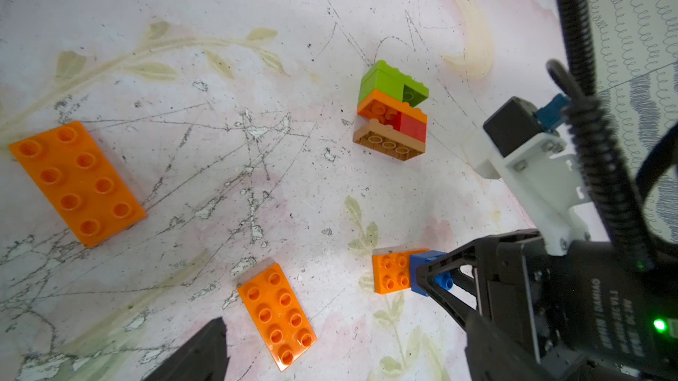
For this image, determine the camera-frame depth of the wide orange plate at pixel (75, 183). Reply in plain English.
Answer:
From the viewpoint of this photo, the wide orange plate at pixel (75, 183) is 0.144 m away.
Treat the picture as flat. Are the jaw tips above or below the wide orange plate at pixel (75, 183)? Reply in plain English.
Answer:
The jaw tips appear below the wide orange plate at pixel (75, 183) in the picture.
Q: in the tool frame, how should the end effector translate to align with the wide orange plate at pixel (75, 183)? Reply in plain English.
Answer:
Aligning the claw with the wide orange plate at pixel (75, 183) in the gripper frame takes 0.156 m to the left and 0.026 m up.
